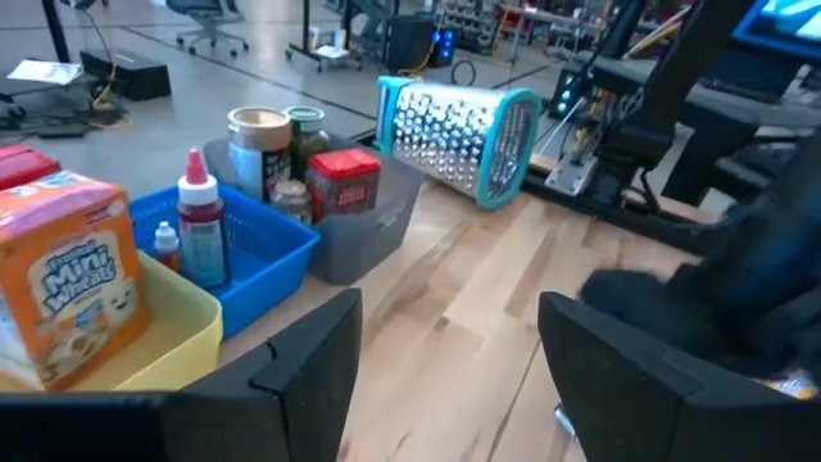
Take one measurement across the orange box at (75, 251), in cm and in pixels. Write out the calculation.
True size ≈ 13.3 cm
Endpoints: (75, 173), (75, 381)
Size in the image = 381 - 173 = 208 px
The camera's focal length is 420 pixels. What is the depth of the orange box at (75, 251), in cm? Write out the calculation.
Distance from the camera = focal length * true size / size in the image = 420 * 13.3 / 208 = 26.9 cm
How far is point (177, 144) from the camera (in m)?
2.30
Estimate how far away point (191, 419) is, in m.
0.04
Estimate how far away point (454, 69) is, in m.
4.24
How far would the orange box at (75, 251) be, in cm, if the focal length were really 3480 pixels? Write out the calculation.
Distance from the camera = focal length * true size / size in the image = 3480 * 13.3 / 208 = 222.5 cm
